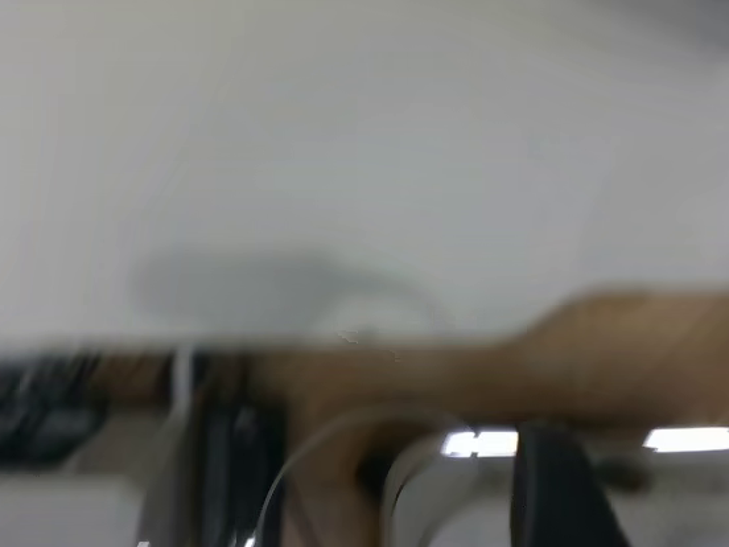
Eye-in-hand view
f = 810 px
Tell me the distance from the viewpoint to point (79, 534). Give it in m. 0.811
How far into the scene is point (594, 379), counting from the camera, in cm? 134.8
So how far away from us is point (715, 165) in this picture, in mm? 436
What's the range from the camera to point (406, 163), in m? 0.418
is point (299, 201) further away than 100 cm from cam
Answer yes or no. No.
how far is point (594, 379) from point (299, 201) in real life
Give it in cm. 104.8
